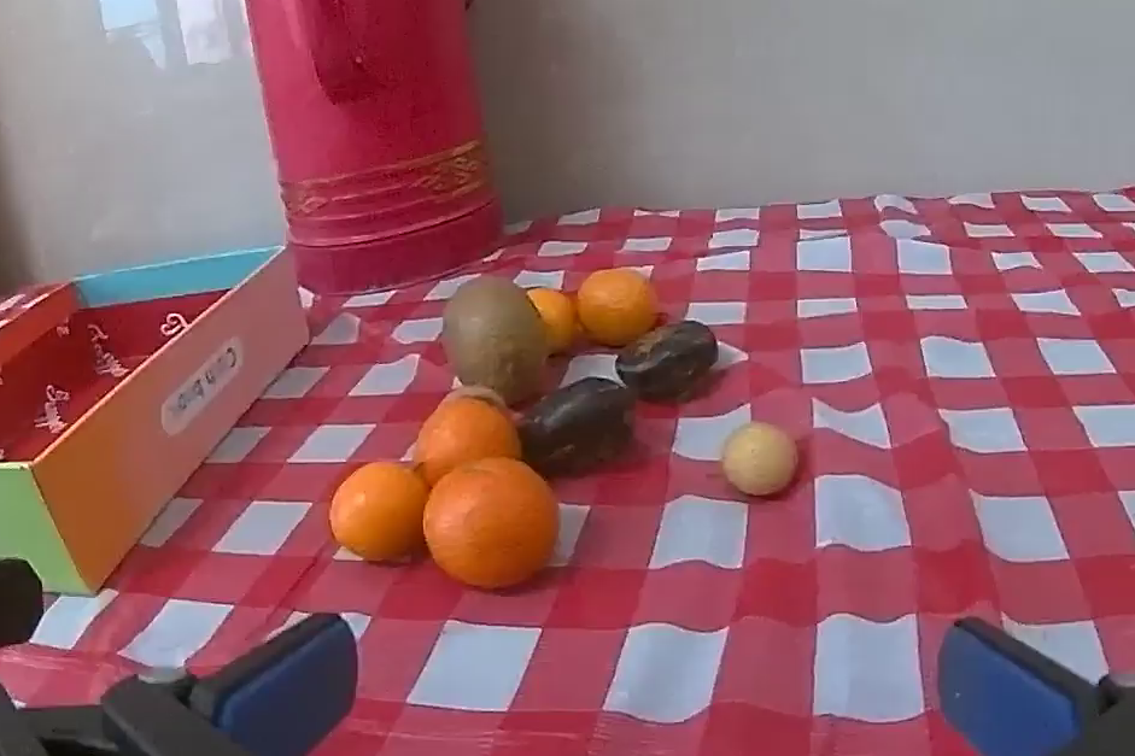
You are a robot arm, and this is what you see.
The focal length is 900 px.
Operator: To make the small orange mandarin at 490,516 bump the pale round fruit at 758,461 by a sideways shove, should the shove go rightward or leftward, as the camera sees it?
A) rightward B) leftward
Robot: A) rightward
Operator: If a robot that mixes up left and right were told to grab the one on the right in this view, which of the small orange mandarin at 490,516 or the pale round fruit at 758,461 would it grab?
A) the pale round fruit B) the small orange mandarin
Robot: B) the small orange mandarin
